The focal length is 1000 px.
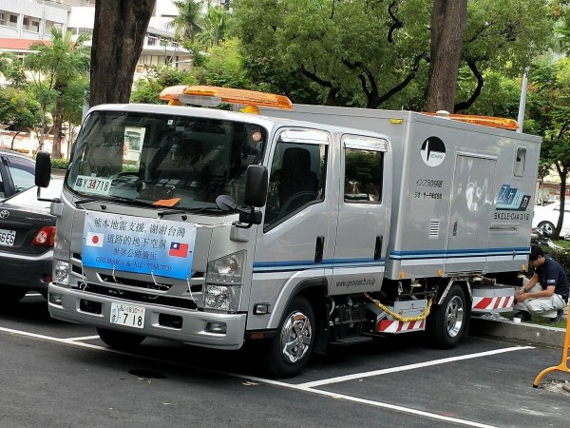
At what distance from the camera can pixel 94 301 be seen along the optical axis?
8.52m

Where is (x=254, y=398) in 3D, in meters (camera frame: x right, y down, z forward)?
(-0.25, 1.48, 8.02)

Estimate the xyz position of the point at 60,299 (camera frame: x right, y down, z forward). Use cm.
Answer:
(-197, 75, 876)

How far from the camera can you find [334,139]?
9352 millimetres

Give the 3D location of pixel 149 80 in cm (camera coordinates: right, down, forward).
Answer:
(-621, -613, 4575)

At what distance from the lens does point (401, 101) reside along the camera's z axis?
1187 inches

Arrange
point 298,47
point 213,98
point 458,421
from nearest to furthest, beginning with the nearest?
1. point 458,421
2. point 213,98
3. point 298,47

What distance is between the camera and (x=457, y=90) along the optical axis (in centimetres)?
2994

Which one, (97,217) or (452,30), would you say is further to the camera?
(452,30)

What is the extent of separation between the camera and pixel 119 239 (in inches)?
331

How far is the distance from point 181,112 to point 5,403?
297 cm

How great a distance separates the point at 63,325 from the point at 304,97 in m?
23.2

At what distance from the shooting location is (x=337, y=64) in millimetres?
27328

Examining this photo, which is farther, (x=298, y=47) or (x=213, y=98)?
(x=298, y=47)

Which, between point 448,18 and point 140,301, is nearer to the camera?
point 140,301

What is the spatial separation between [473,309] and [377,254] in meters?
2.88

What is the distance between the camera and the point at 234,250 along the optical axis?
8.16 m

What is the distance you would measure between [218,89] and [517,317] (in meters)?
5.78

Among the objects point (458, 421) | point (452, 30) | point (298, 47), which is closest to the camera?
point (458, 421)

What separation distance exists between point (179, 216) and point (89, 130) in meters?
1.42

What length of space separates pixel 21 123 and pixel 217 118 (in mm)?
66363

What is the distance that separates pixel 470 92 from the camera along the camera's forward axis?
31047 millimetres

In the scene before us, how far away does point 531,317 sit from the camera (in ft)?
45.3
